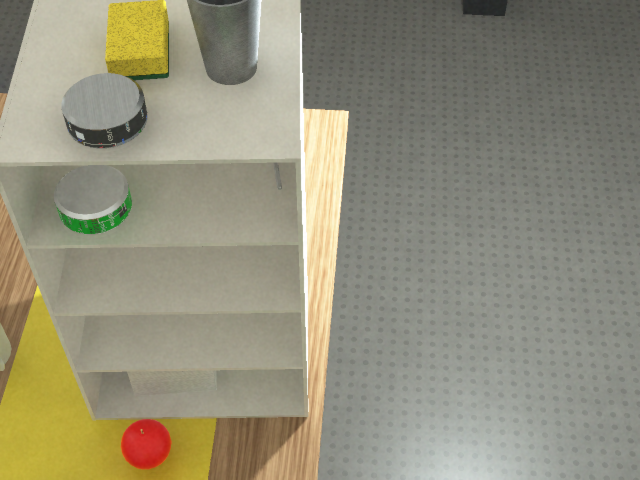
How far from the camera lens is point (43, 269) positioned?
3.733 feet

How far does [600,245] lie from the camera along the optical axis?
2523mm

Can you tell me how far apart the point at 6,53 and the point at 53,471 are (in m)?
2.018

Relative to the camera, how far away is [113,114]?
37.79 inches

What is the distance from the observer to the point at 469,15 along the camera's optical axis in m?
3.136

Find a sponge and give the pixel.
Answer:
(138, 40)

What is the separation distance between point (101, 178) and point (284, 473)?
1.702 feet

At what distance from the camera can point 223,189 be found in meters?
1.126

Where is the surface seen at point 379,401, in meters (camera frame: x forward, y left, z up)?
(2.231, -0.141, -0.382)

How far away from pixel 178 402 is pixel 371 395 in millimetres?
905

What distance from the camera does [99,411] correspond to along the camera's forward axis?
1401 mm

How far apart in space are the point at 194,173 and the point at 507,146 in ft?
5.805

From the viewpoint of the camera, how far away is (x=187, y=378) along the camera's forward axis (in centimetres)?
138.9

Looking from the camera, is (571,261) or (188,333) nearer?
(188,333)

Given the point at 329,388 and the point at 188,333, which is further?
the point at 329,388

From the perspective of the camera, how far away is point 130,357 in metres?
1.299

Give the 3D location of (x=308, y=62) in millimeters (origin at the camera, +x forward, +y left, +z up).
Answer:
(2992, 37, 564)

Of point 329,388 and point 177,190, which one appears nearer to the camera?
point 177,190
